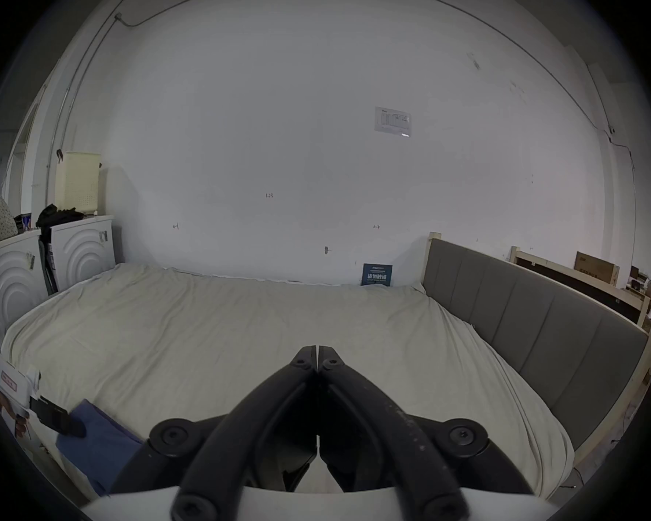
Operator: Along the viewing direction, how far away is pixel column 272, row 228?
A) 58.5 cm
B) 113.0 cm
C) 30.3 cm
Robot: B
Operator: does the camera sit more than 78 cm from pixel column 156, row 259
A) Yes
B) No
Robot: A
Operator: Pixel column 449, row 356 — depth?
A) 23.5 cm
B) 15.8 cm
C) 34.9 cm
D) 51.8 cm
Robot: D
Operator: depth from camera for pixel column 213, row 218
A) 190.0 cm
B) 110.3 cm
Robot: B
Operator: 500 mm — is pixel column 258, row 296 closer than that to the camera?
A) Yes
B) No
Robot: B
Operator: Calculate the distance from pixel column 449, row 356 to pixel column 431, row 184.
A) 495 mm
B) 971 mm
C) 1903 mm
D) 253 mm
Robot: B
